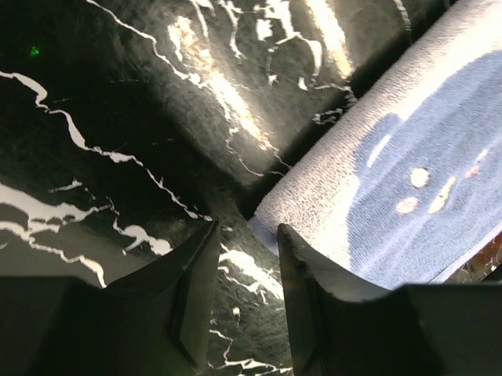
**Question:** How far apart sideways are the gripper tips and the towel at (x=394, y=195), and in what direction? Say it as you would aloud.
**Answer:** Right by ninety millimetres.

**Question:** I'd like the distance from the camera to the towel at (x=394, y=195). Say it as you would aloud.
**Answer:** One hundred eighty-eight millimetres.

